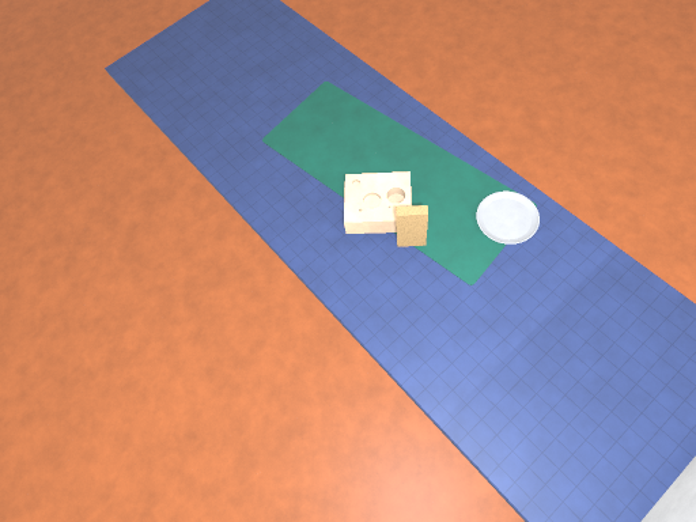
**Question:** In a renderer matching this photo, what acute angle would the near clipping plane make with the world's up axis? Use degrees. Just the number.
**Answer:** 64

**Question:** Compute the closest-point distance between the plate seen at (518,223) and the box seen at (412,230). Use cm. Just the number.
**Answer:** 11.6

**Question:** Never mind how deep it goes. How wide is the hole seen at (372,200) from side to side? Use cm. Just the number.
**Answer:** 4.0

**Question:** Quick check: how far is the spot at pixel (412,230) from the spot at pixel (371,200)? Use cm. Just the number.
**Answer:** 12.9

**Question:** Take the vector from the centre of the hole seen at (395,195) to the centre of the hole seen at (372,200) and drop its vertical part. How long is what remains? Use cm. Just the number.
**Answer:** 5.3

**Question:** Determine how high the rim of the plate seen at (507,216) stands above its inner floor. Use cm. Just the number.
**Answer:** 0.7

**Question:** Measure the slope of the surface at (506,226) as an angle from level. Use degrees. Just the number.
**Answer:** 0

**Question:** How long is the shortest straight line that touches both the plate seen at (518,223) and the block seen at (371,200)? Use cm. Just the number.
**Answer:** 14.0

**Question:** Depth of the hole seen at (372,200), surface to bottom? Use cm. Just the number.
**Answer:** 0.9

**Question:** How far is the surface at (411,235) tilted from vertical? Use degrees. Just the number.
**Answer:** 0

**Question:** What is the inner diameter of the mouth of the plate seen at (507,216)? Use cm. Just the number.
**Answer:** 12.6

